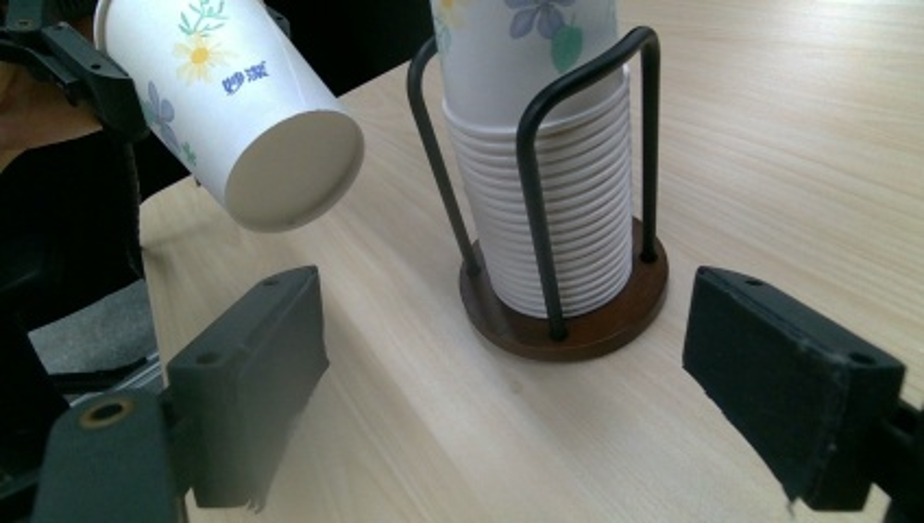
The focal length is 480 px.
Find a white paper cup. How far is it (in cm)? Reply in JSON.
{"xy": [245, 114], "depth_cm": 14.3}
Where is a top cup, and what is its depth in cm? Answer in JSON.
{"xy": [515, 42], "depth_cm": 14.4}
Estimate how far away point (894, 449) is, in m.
0.061
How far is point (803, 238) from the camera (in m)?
0.236
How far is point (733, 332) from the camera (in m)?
0.083
